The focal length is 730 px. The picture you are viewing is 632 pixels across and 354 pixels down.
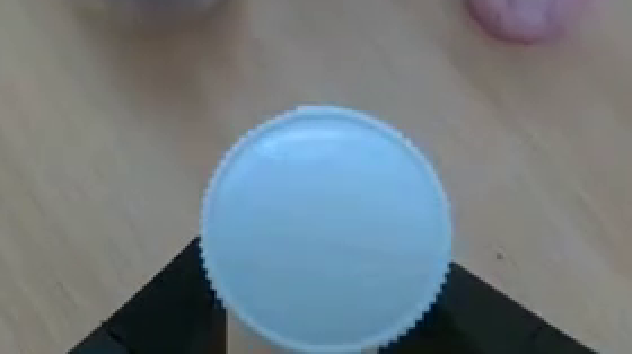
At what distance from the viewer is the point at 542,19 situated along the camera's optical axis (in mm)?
146

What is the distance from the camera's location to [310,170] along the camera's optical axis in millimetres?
79

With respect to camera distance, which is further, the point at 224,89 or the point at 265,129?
the point at 224,89

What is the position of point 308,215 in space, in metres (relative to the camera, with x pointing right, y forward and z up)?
(-0.001, 0.078, -0.004)

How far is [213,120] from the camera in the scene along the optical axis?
14.8 cm

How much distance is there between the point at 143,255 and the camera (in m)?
0.14

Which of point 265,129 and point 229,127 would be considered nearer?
point 265,129

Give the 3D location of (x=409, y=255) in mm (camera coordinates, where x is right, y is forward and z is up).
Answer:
(9, 77, -8)

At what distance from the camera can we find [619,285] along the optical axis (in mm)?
147

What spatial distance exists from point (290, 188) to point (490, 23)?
90 mm

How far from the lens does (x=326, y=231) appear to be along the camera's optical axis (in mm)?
77

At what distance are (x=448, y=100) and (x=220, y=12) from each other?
5.1 cm

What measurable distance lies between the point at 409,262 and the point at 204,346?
0.074 feet

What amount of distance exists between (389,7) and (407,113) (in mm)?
23

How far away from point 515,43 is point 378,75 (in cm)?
2.9

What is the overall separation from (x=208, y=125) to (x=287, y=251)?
0.08 meters

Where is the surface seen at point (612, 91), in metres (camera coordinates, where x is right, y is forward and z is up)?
(0.059, 0.154, 0.017)

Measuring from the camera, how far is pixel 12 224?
0.14 meters

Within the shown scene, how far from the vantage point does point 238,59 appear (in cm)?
15.1

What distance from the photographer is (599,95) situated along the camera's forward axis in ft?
0.51
